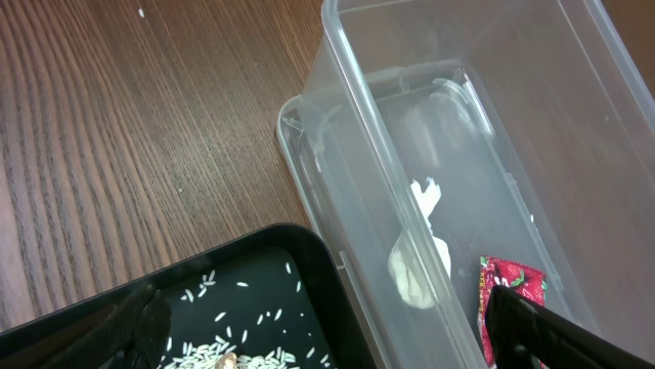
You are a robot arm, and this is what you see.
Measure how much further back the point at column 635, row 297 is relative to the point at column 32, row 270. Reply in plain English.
5.7 cm behind.

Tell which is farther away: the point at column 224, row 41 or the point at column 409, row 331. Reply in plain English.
The point at column 224, row 41.

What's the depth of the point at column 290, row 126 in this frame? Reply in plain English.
Around 23.5 cm.

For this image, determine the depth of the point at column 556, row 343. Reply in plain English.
6.7 cm.

